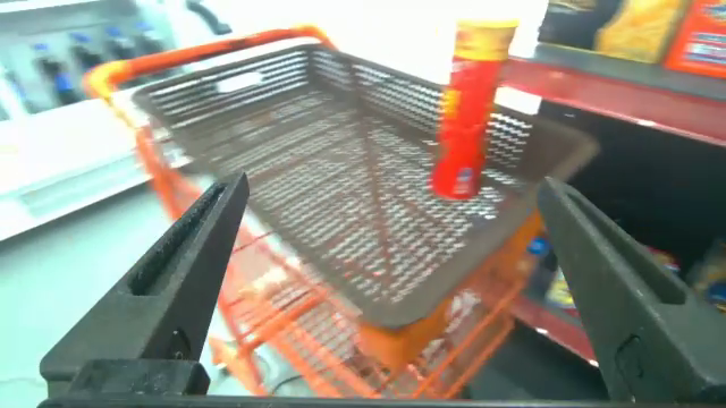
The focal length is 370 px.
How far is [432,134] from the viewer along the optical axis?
22.63 inches

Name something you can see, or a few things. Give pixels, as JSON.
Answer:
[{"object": "basket", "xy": [339, 204]}, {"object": "can", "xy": [470, 108]}]
